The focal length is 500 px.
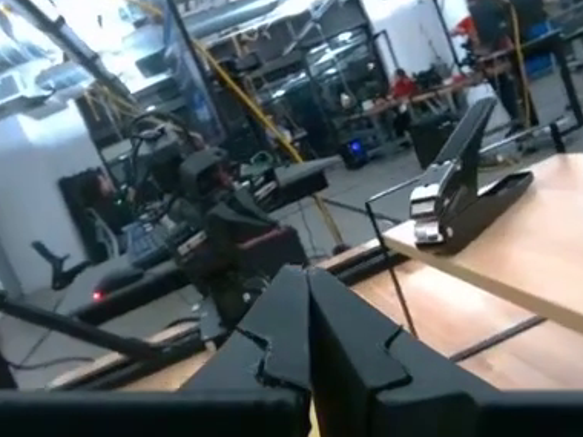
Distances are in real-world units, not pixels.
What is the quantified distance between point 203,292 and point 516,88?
184.93 inches

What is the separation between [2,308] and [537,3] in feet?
16.861

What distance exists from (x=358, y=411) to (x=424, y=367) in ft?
0.037

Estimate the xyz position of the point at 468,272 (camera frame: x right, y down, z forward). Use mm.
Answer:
(112, 34, 325)

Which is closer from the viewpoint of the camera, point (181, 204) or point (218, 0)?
point (181, 204)

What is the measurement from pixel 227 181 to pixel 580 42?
517.8 cm

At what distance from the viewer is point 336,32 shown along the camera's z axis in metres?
5.212

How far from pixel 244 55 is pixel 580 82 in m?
3.270

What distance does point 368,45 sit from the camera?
5259 mm

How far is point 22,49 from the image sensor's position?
14.746ft

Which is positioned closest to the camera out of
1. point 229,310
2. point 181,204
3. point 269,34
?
point 181,204

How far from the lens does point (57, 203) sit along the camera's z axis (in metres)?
4.825

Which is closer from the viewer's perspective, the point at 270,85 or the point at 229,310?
the point at 229,310

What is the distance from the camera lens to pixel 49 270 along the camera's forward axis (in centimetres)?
485.0

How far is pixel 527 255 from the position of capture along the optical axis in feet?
1.018

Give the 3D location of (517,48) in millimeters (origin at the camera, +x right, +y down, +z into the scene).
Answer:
(2062, -1561, 4595)

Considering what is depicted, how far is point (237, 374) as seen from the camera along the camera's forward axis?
62mm

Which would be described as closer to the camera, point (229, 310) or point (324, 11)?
point (229, 310)

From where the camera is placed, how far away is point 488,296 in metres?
0.606

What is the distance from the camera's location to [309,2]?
5.127 meters

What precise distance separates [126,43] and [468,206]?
470.7cm

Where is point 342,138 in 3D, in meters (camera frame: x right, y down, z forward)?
(0.543, -0.862, 5.372)

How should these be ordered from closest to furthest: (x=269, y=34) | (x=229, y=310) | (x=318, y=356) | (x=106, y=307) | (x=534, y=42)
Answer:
(x=318, y=356), (x=229, y=310), (x=106, y=307), (x=534, y=42), (x=269, y=34)
